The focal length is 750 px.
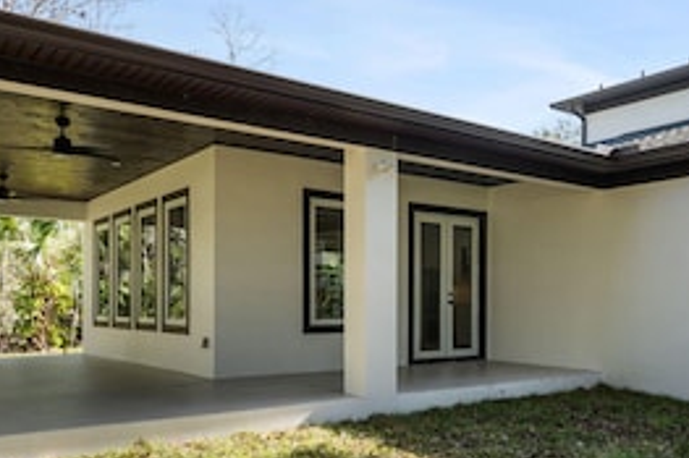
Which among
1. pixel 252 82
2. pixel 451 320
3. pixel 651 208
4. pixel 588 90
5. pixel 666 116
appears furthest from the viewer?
pixel 588 90

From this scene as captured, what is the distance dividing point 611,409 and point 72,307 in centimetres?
1306

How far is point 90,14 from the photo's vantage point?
18146mm

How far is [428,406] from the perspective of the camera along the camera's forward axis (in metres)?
7.97

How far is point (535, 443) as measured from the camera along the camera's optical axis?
633 centimetres

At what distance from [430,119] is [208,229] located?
138 inches

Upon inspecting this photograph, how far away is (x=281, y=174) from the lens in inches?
398

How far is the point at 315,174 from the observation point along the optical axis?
34.1 feet

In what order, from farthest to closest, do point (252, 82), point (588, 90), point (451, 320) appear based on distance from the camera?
point (588, 90) → point (451, 320) → point (252, 82)

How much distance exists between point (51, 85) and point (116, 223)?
7.68 meters

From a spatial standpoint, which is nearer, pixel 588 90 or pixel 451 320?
pixel 451 320

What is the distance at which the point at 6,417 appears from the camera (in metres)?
7.10

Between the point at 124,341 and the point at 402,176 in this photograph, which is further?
the point at 124,341

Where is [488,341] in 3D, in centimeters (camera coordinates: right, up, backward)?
(228, -175, -1140)

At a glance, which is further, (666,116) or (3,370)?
(666,116)

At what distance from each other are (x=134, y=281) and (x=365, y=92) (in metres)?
6.84

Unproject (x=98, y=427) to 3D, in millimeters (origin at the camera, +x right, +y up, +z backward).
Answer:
(-1951, -1621, -6368)

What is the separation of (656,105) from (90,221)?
1161 centimetres

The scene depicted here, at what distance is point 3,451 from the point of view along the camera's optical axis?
19.6 ft

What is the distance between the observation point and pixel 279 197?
397 inches

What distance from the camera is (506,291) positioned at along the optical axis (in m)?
11.2

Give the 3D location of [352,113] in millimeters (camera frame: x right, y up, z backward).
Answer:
(118, 1107, -7266)

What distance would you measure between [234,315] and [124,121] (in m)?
2.76
